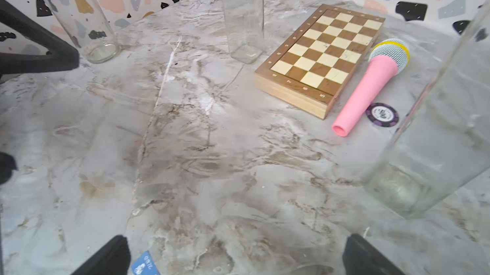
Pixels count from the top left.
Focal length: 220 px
1. Report the distance the blue label at 144,268 lies ahead of the fingertips along the gripper's heading. Tell me briefly.
Approx. 7.4 centimetres.
2. Give me the fingertip distance to the chessboard at 304,74. Tell me briefly.
About 27.7 centimetres straight-line.
3. How far must the arm move sideways so the gripper is aligned with the blue label at 144,268? Tell me briefly.
Maybe 9.5 centimetres to the left.
